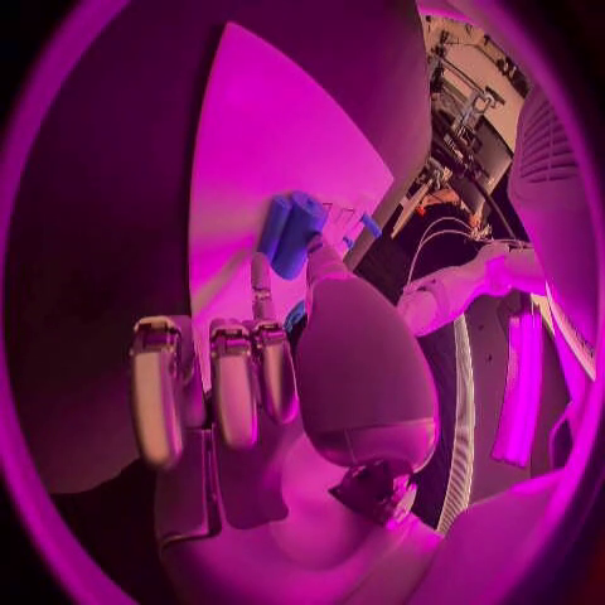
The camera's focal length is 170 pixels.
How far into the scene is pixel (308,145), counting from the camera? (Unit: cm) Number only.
10.7

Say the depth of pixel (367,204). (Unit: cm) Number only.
28.0

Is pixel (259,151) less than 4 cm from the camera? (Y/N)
N

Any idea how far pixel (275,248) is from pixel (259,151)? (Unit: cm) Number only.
6.9

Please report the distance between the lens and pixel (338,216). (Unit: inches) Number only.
7.4

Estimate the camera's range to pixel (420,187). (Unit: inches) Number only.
46.3

